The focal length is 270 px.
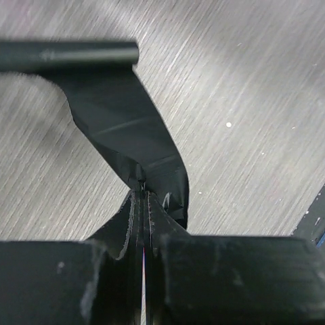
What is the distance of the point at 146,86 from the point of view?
24.7 cm

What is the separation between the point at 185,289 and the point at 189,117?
0.819 feet

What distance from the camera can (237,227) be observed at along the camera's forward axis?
0.33 meters

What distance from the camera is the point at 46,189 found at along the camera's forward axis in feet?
0.76

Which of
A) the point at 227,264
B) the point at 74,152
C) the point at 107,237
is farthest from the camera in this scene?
the point at 74,152

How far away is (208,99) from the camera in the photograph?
27.6cm

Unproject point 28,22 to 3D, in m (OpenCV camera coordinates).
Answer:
(-0.103, -0.108, 0.198)

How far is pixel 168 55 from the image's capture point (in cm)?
24.8

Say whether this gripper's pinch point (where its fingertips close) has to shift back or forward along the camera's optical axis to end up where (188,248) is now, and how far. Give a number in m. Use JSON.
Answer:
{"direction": "back", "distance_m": 0.115}

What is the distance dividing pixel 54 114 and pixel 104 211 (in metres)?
0.10

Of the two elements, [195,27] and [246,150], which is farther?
[246,150]

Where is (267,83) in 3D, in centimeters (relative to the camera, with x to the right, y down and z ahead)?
(11.6, -8.9, 30.1)

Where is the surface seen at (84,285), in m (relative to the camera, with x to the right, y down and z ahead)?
(-0.009, 0.014, 0.030)

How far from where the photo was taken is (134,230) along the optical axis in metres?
0.09

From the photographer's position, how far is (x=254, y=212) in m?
0.34

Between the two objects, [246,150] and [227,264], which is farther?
[246,150]

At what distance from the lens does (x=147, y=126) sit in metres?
0.18

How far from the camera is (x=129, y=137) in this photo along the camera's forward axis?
0.17 m

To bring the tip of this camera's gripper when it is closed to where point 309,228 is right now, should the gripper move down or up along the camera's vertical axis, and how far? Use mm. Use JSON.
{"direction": "down", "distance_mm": 76}

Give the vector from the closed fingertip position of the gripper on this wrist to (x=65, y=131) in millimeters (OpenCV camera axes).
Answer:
(-73, -46, 78)

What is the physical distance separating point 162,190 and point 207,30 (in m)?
0.19

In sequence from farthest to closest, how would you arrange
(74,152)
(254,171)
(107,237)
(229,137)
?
(254,171) → (229,137) → (74,152) → (107,237)

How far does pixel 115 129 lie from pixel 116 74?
0.206 ft

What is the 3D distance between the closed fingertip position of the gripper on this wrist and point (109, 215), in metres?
0.12

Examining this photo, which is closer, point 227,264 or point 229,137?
point 227,264

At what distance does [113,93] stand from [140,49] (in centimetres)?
6.3

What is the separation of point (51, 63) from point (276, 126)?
25.5cm
